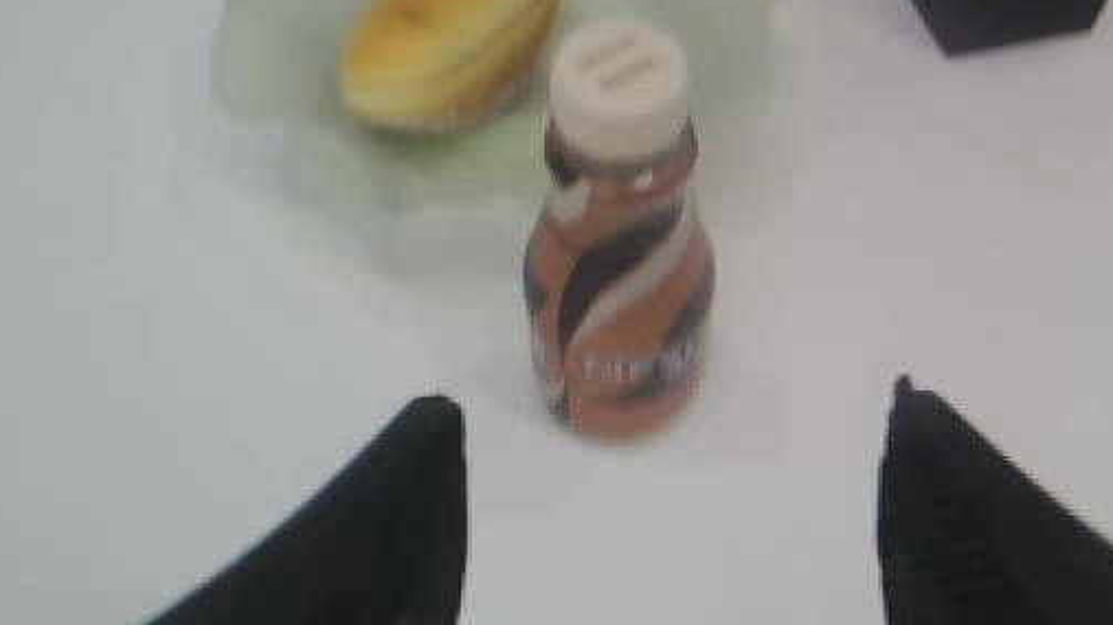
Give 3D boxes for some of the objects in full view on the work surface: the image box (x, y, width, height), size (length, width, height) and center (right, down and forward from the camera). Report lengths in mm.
1. brown bottle: [525, 22, 191, 417]; [42, 39, 164]; [18, -6, 303] mm

